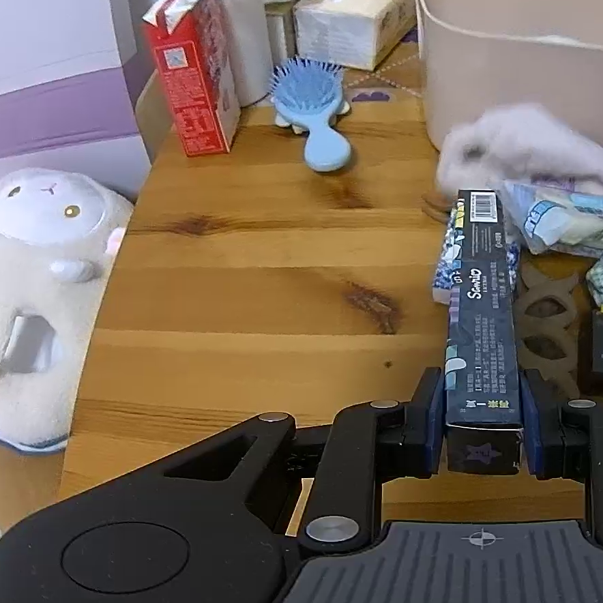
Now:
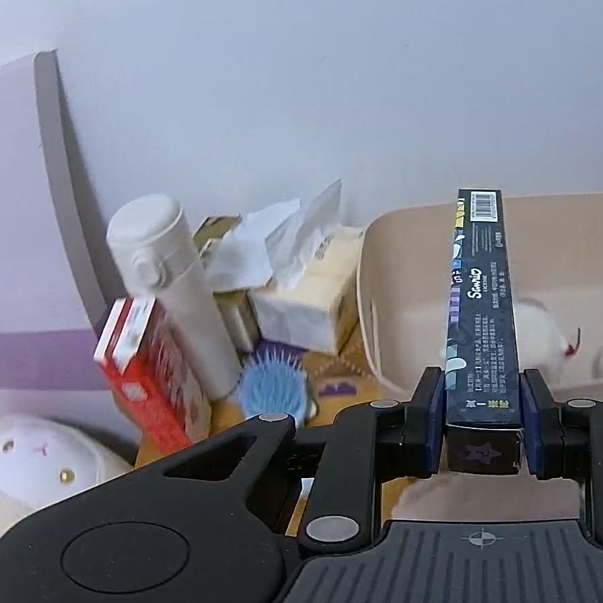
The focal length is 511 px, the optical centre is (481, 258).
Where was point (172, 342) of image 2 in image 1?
[220, 24]
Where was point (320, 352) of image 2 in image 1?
[356, 68]
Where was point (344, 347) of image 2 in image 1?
[381, 65]
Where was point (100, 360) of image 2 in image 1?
[150, 23]
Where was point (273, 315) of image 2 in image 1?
[315, 29]
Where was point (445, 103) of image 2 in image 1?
out of view
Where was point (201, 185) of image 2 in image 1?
out of view
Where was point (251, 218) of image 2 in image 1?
out of view
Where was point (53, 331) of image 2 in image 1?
[78, 76]
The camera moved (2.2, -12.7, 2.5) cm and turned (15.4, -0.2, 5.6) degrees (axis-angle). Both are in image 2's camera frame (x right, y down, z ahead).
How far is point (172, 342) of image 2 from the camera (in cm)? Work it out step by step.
Match in image 1: (220, 24)
Lens distortion: too large to triangulate
Depth by eye ≈ 32.5 cm
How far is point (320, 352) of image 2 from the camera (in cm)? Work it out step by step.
Match in image 1: (356, 68)
Lens distortion: too large to triangulate
Depth by eye ≈ 44.9 cm
